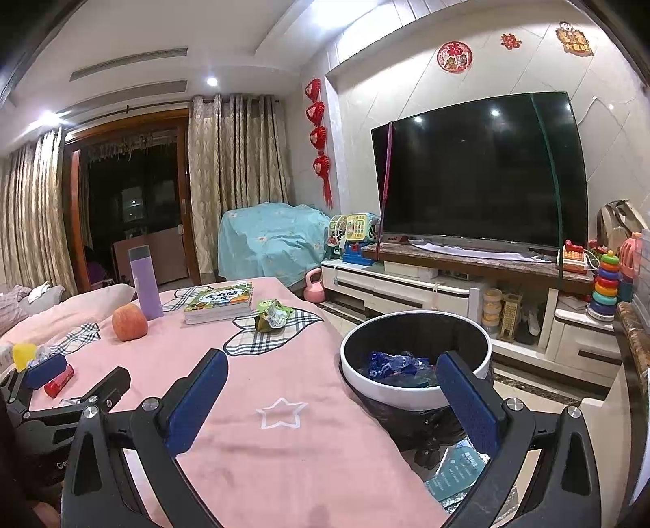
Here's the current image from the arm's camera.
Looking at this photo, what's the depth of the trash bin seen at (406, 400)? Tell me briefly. 0.22 m from the camera.
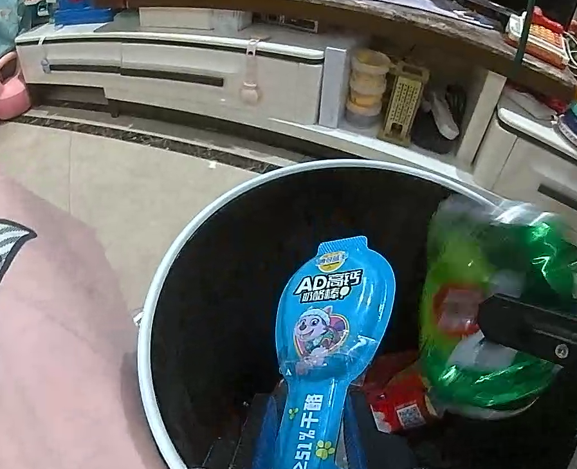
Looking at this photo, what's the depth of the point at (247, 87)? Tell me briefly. 0.96 m from the camera.
